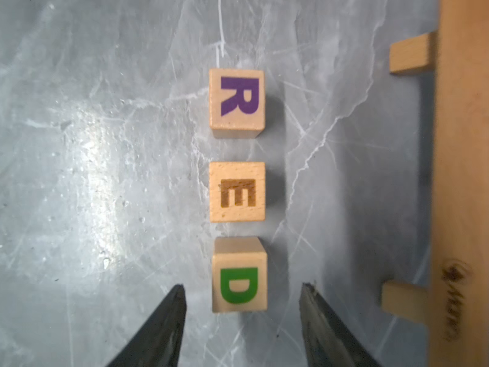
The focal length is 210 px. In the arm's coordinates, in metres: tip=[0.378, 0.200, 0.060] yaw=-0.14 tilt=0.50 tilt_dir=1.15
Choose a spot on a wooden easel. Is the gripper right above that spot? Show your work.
Wooden easel: at (467, 159)
Where the gripper would land: (233, 281)
Gap right in the picture ≈ 0.103 m
Gap up in the picture ≈ 0.059 m
Picture right, in the arm's axes = (cos(yaw), sin(yaw)) = (cos(-0.14), sin(-0.14)) = (0.990, -0.140)
Picture up, in the arm's axes = (-sin(yaw), cos(yaw)) = (0.140, 0.990)
Move = gap right · picture right + gap up · picture up = 0.103 · (0.990, -0.140) + 0.059 · (0.140, 0.990) = (0.110, 0.044) m
Goal = tip + move = (0.378, 0.200) + (0.110, 0.044) = (0.488, 0.244) m
Distance to move = √(0.110² + 0.044²) = 0.118 m
Lined up (within 0.02 m)? 0.118 ≥ 0.02, so no
